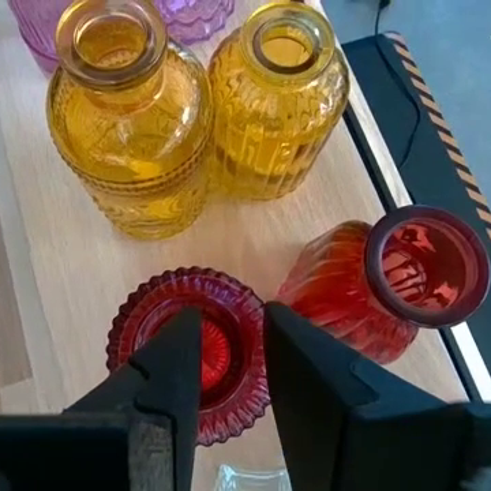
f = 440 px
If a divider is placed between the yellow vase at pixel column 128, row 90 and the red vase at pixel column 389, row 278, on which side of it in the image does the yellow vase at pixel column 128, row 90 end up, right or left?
left

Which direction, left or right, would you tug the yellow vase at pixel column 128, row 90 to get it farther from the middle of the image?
left

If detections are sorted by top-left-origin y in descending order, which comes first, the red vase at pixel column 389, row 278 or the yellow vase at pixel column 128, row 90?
the red vase

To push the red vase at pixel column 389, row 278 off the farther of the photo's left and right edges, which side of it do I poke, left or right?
right

